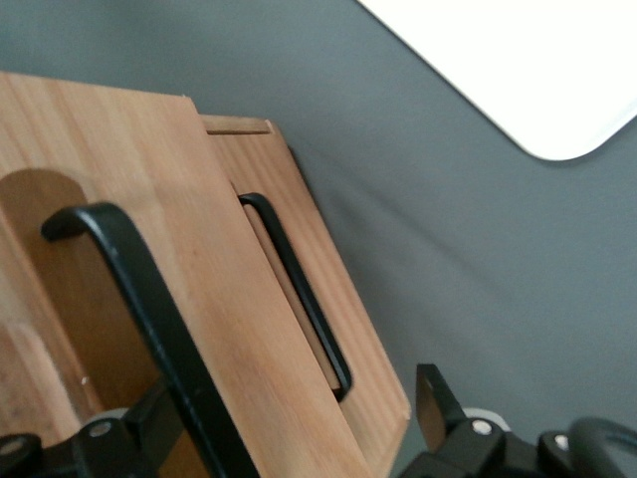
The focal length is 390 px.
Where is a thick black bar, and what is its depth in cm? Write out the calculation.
Pixel: (255, 199)
Edges: (251, 193), (348, 392)
Size in the image = sqrt((348 - 251)^2 + (392 - 193)^2) = 221 px
Real size ≈ 15.6 cm
Distance from the camera = focal length * real size / size in the image = 390 * 15.6 / 221 = 27.5 cm
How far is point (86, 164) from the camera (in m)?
0.154
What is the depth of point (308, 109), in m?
0.377
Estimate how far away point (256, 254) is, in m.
0.221
